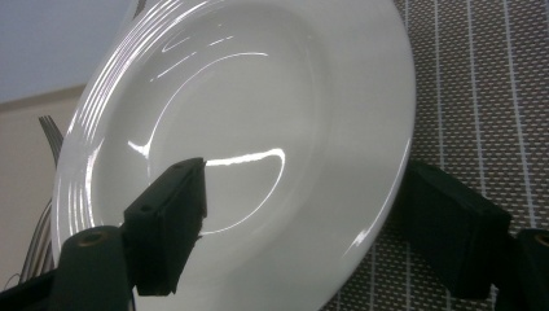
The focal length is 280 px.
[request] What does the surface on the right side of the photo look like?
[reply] It has a dark woven texture with thin, light stripes running along it.
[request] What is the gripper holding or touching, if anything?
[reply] Possibly the rim of the dish
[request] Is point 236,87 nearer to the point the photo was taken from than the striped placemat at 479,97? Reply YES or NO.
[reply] NO.
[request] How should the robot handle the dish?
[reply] Grip it gently but firmly by the rim and keep it level, since it is smooth and could slip or chip.
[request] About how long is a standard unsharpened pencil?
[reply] It is about 19 centimetres, or seven and a half inches, long.
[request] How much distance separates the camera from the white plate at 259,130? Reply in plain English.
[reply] Depth: 155 millimeters.
